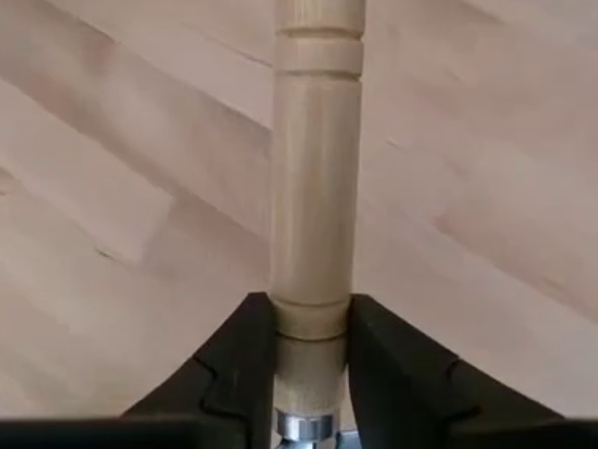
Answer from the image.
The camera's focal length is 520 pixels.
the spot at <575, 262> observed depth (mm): 220
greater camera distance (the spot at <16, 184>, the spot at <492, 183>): spot at <16, 184>
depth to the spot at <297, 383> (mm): 102
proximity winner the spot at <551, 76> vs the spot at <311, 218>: spot at <311, 218>
